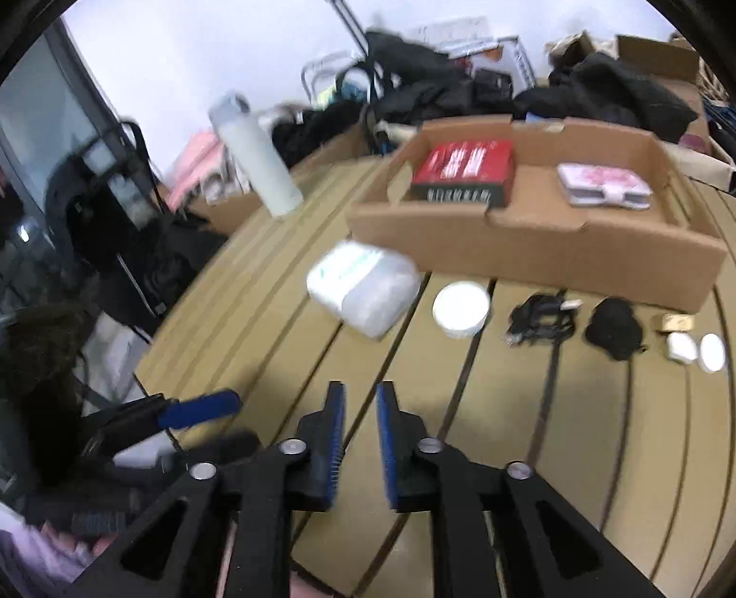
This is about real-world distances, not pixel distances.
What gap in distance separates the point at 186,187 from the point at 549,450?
1435 mm

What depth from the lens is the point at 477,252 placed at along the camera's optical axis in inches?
8.45

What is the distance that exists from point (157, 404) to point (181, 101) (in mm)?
1824

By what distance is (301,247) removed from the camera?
1.223ft

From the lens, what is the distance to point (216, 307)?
36.9cm

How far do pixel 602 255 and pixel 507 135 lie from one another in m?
0.22

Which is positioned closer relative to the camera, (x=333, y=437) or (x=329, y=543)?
(x=333, y=437)

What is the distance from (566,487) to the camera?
0.11m

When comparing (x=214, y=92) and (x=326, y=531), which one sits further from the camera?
(x=214, y=92)

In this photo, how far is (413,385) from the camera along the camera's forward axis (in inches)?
7.65

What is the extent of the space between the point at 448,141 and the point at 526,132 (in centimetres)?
10.5

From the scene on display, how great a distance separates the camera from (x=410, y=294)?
0.23 m

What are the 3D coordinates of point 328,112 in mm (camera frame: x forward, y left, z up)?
(623, 94, 464)

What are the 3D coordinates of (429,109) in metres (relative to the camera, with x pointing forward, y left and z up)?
(0.507, -0.128, 0.391)

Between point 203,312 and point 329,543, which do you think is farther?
point 203,312

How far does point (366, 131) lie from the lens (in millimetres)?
571

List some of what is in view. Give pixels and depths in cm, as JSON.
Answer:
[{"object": "red box", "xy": [464, 168], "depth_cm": 28.8}, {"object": "black pouch", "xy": [613, 326], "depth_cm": 13.9}, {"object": "white packet", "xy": [361, 286], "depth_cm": 21.9}, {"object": "cardboard tray", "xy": [534, 242], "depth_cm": 17.8}, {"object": "tall white bottle", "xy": [258, 156], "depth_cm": 39.1}, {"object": "round white tin", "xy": [461, 307], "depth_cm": 20.5}]

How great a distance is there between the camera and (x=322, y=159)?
25.17 inches
